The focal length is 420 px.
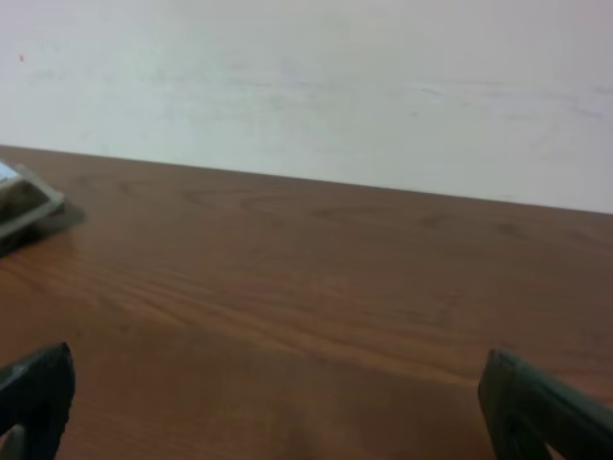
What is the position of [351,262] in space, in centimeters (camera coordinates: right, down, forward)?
(4.7, 3.4, 44.4)

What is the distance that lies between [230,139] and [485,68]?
1.188 ft

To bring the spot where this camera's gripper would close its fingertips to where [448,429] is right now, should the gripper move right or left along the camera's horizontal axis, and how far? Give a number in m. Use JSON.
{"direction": "right", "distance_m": 0.099}

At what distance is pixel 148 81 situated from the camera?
631 millimetres

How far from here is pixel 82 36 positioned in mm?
626

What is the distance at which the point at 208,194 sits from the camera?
1.928 feet

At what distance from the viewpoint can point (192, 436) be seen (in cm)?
26.4

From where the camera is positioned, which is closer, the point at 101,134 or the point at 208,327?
the point at 208,327

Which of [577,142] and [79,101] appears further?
[79,101]

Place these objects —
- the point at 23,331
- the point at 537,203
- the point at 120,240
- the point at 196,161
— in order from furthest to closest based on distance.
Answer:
1. the point at 196,161
2. the point at 537,203
3. the point at 120,240
4. the point at 23,331

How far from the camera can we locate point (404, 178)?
1.951ft

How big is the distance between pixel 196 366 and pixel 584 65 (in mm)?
511

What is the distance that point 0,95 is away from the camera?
28.73 inches

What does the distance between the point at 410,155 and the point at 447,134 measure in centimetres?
5.3

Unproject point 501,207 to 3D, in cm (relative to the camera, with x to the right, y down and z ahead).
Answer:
(25.5, -2.9, 56.2)

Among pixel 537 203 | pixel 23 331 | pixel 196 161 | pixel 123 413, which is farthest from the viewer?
pixel 196 161

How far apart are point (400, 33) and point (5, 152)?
0.732 meters

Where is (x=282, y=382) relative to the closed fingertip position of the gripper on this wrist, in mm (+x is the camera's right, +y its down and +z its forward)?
(-11, 78, 210)

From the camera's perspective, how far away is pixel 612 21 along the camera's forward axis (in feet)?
1.482

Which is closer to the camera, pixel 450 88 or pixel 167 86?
pixel 450 88

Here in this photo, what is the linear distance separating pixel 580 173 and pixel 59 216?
2.171 feet

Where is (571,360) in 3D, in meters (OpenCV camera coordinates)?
(0.204, 0.101, 0.334)

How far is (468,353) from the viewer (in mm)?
338

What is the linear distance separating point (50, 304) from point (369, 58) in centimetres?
45.9

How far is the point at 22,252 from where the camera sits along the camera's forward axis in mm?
446

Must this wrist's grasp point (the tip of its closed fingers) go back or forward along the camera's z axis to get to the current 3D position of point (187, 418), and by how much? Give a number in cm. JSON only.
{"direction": "forward", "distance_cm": 18.1}

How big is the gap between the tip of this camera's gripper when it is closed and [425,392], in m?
0.241
